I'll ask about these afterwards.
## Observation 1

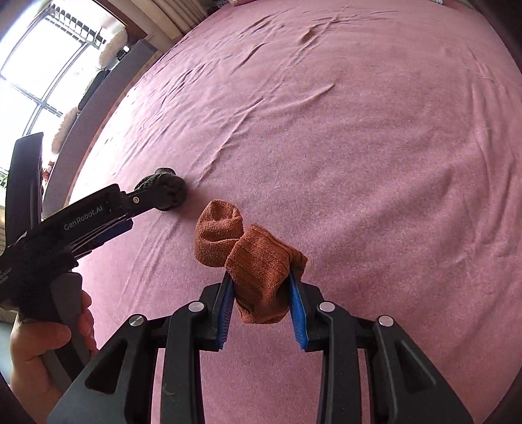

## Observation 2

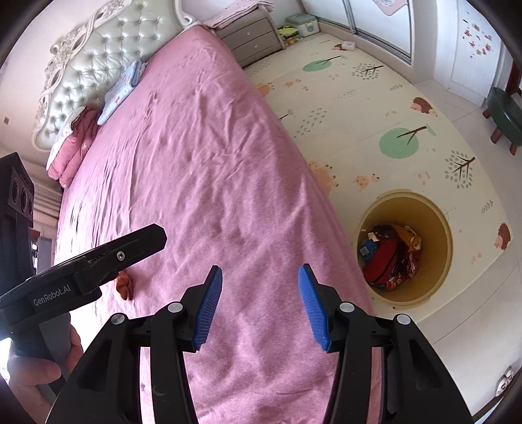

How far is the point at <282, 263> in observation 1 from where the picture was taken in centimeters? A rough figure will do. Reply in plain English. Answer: 11 cm or so.
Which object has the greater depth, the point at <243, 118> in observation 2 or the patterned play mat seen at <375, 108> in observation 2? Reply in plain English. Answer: I think the patterned play mat seen at <375, 108> in observation 2.
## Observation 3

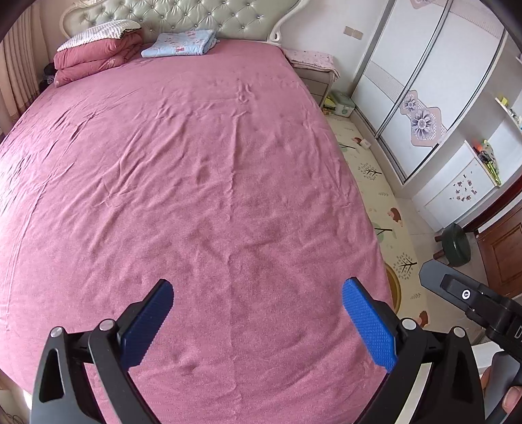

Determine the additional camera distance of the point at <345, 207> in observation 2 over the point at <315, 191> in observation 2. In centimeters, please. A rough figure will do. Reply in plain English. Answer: It's 44 cm deeper.
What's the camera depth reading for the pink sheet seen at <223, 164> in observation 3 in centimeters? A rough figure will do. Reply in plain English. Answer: Approximately 52 cm.
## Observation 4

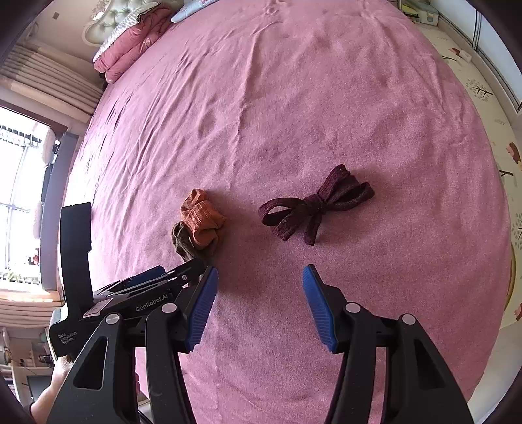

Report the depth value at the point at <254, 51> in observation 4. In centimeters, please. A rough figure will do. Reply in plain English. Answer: 29 cm from the camera.
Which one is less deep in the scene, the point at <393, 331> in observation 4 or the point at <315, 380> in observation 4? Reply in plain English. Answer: Should be the point at <393, 331> in observation 4.
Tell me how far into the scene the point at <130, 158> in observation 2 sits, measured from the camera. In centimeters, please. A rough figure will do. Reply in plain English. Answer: That's 51 cm.
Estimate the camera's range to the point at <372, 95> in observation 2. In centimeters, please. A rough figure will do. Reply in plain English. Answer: Around 77 cm.
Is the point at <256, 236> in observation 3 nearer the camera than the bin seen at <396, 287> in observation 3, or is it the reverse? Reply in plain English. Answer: The point at <256, 236> in observation 3 is nearer.
